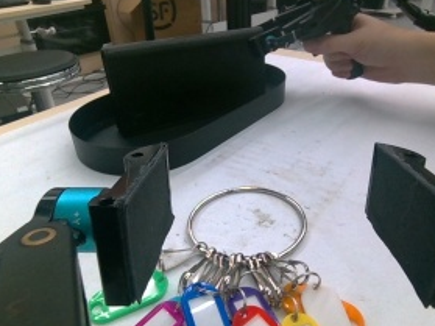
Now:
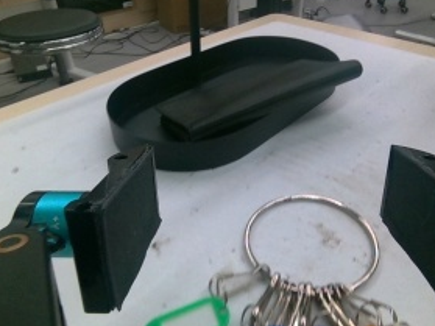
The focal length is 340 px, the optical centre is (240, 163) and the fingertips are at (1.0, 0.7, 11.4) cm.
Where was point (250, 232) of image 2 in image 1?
[194, 219]
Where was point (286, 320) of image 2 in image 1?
[215, 282]
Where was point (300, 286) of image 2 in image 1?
[231, 256]
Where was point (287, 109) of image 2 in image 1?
[238, 119]
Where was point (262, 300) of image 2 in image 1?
[195, 267]
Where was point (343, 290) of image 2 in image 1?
[269, 257]
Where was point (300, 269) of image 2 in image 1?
[235, 245]
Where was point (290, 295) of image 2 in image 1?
[222, 263]
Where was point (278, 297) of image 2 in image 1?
[210, 264]
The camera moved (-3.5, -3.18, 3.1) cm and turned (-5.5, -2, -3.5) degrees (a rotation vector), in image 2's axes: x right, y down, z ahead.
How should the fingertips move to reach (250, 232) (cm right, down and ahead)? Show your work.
Match in image 1: (194, 219)
Lens distortion: small
With the camera's turn undone = (194, 219) rotated by (5.5, 2, 3.5) degrees = (204, 183)
Parallax in y = 183 - 232 = -49 px
Pixels from centre = 183 - 163 = 20 px
Depth = (focal length * move down - pixels from centre * move ahead) / parallax = (340 * (-3.18) - 20 * 3.1) / (-49) = (-1081.2 - 62) / (-49) = -1143.2 / (-49) = 23.3 cm
Right of the camera = (x - centre x) * depth / focal length = (250 - 240) * 23.3 / 340 = 0.7 cm
Down from the camera = (y - centre y) * depth / focal length = (232 - 163) * 23.3 / 340 = 4.7 cm
From the fingertips = (right, down, depth) - fingertips = (0.7, 4.7, 23.3) - (1.0, 0.7, 11.4) = (-0.3, 4.0, 11.9) cm
Between the fingers? no
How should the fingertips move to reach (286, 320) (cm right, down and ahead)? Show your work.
Match in image 1: (215, 282)
Lens distortion: small
With the camera's turn undone = (215, 282) rotated by (5.5, 2, 3.5) degrees = (221, 245)
Parallax in y = 245 - 320 = -75 px
Pixels from centre = 245 - 163 = 82 px
Depth = (focal length * move down - pixels from centre * move ahead) / parallax = (340 * (-3.18) - 82 * 3.1) / (-75) = (-1081.2 - 254.2) / (-75) = -1335.4 / (-75) = 17.8 cm
Right of the camera = (x - centre x) * depth / focal length = (286 - 240) * 17.8 / 340 = 2.4 cm
Down from the camera = (y - centre y) * depth / focal length = (320 - 163) * 17.8 / 340 = 8.2 cm
From the fingertips = (right, down, depth) - fingertips = (2.4, 8.2, 17.8) - (1.0, 0.7, 11.4) = (1.4, 7.5, 6.4) cm
Between the fingers? no
